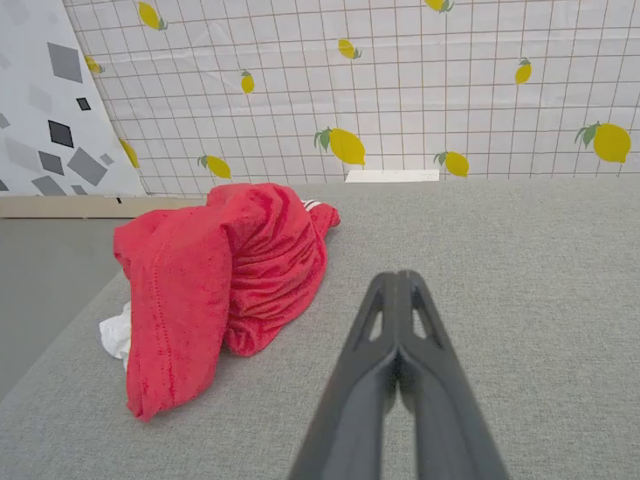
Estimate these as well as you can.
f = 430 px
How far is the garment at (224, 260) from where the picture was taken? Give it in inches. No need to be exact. Somewhere near 10 in.
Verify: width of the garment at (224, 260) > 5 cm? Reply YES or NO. YES
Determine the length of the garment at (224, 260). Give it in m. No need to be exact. Roughly 0.17 m at its longest.
